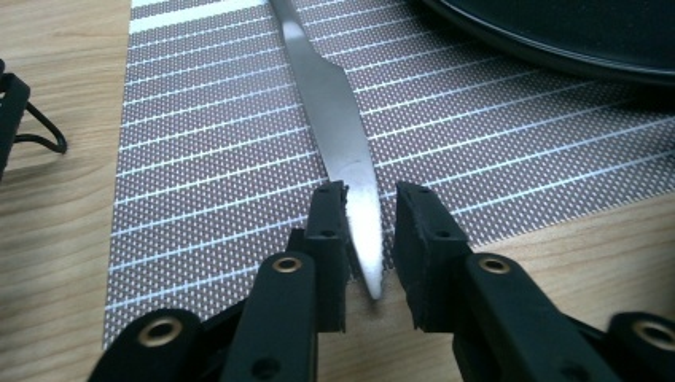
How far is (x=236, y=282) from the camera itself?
111 mm

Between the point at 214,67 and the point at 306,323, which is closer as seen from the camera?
the point at 306,323

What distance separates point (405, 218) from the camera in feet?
0.281

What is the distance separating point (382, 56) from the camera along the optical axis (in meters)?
0.153

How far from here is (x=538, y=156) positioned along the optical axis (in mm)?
124

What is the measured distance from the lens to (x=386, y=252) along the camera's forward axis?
9.8 cm

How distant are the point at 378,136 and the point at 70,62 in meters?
0.156

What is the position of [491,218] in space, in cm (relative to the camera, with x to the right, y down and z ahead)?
(5.0, 0.9, 11.4)

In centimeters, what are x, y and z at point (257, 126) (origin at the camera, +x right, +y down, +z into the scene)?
(-3.3, -2.7, 14.0)

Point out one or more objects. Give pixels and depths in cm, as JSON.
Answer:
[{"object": "table knife", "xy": [338, 136], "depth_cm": 11.8}, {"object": "wooden tabletop", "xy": [56, 239], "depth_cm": 12.3}, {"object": "striped placemat", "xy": [206, 167], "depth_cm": 13.2}]

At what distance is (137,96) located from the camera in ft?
0.504

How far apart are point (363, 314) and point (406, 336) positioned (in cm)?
1.4

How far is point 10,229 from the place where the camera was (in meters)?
0.126

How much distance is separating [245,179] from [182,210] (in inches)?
0.99

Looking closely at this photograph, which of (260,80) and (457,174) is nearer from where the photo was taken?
(457,174)

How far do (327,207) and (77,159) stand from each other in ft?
0.392

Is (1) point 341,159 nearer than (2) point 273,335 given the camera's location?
No

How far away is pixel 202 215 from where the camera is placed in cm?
12.3
